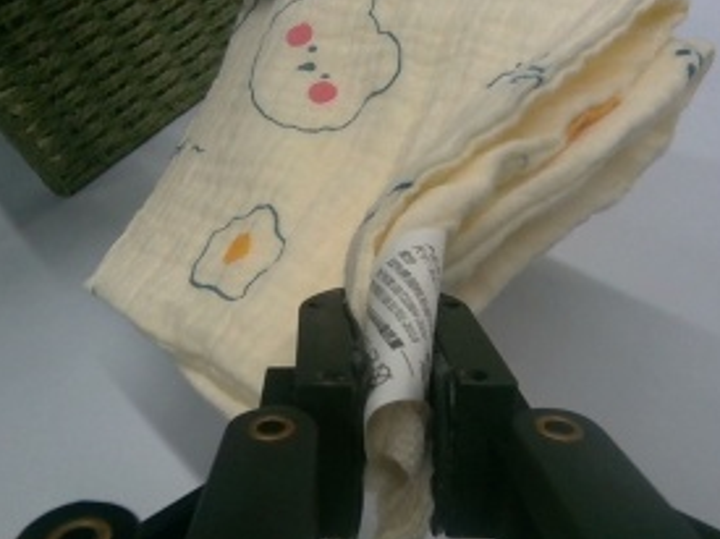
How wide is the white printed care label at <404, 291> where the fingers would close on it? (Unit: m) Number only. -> 0.010
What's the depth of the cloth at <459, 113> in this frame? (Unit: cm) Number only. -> 11.9
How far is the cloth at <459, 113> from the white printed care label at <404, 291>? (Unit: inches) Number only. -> 2.0
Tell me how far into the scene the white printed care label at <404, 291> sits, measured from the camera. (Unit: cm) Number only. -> 9.0
